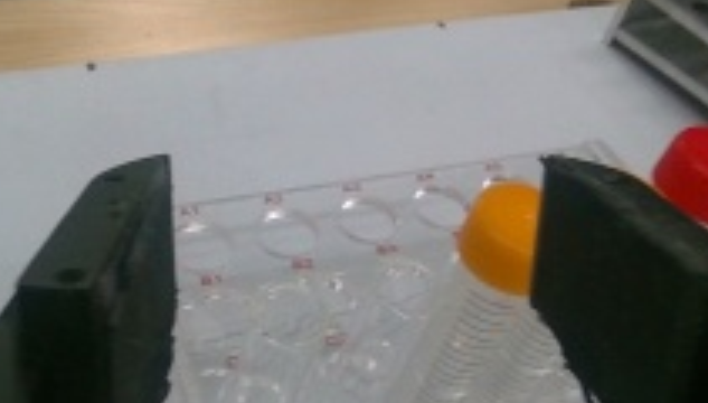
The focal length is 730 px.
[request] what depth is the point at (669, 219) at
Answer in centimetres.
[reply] 8.5 centimetres, roughly.
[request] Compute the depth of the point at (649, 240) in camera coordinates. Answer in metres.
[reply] Somewhere near 0.081 metres.
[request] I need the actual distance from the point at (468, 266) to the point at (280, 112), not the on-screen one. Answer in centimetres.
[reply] Close to 21.4 centimetres.
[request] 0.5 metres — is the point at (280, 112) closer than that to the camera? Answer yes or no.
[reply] Yes.
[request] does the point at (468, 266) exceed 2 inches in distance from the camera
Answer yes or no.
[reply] Yes.
